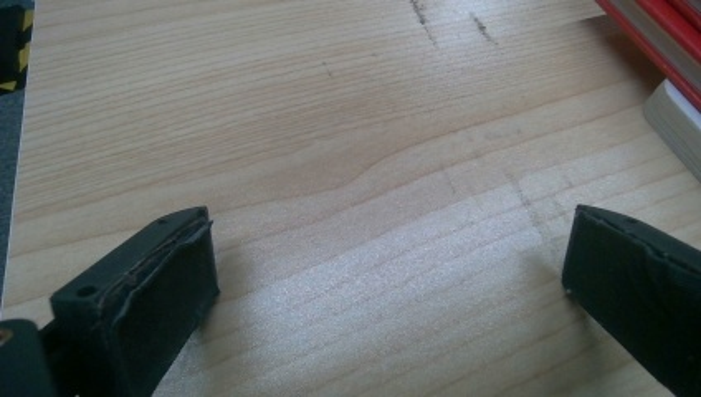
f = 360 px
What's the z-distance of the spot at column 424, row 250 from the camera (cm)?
10.1 cm
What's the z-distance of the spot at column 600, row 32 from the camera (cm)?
13.9 cm
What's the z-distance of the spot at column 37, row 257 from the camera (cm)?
10.1 cm
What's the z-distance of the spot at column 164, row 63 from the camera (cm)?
13.3 cm
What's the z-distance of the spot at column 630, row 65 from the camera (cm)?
13.1 cm
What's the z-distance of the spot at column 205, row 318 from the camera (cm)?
9.3 cm
